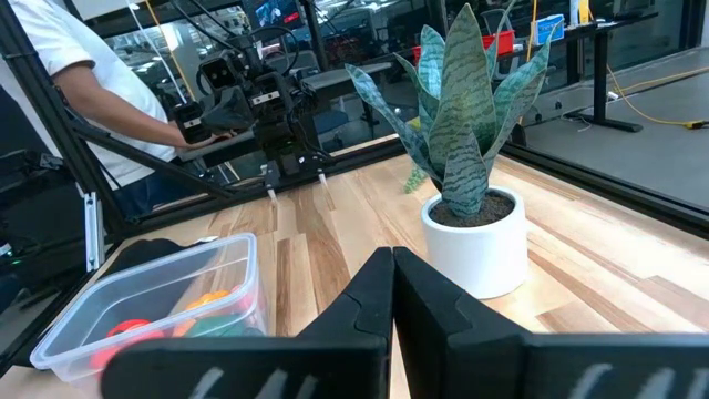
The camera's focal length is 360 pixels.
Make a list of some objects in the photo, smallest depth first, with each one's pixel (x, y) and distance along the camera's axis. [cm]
potted snake plant: [475, 229], 30.2 cm
clear plastic container: [214, 288], 39.0 cm
blue box: [544, 27], 231.2 cm
black standing desk: [599, 33], 258.1 cm

